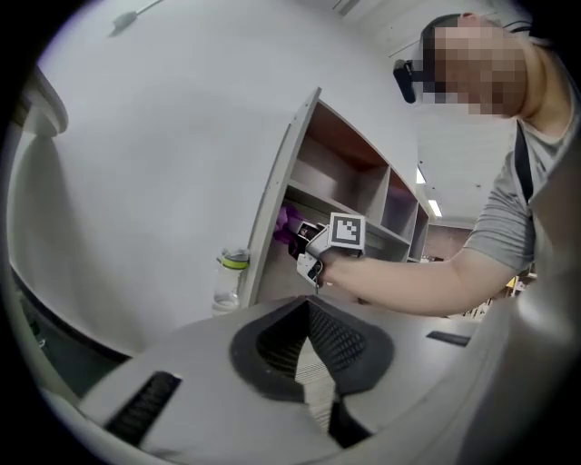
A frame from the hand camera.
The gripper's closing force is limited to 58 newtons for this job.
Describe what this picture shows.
A person in a grey short-sleeved top, wearing a device on their head and another on their hand, reaches toward something purple in a shelving unit near a white wall.
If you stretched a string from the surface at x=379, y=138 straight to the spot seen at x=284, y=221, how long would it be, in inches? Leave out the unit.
25.8
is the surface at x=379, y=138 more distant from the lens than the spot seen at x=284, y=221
yes
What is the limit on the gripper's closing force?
The closing force is limited to 58 newtons.
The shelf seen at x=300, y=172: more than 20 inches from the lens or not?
no
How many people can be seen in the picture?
One person
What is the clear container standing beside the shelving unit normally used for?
Holding drinks
